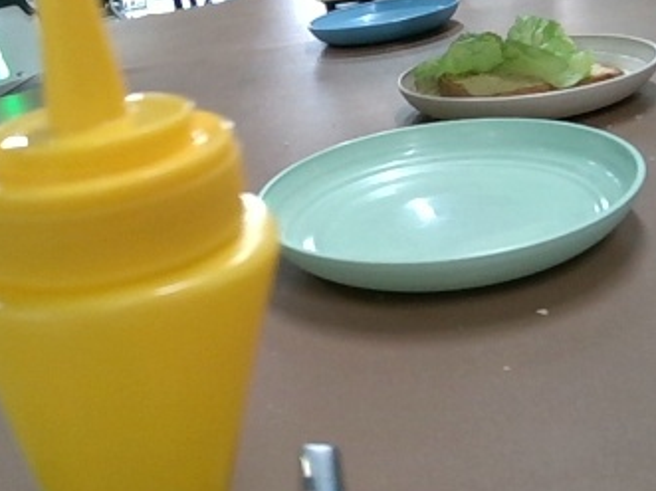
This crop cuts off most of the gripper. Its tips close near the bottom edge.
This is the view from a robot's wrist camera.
In which lateral direction, left or right, does the plate @ (437, 206) sit relative to the gripper?
Right, as far as I can tell.
What's the along-axis gap between the gripper tips and the plate @ (437, 206)? (in m) A rough figure will do.
0.26 m in the pointing direction.
I want to touch the bottle @ (111, 295). How should I move, in my own frame? (in m) A rough figure will do.
Shift 0.01 m left, 0.06 m up and 0.09 m back.
Homework: in the wrist camera image, how far above or below the gripper axis is the plate @ (437, 206)? (in m) A rough figure will do.
It's 0.03 m up.
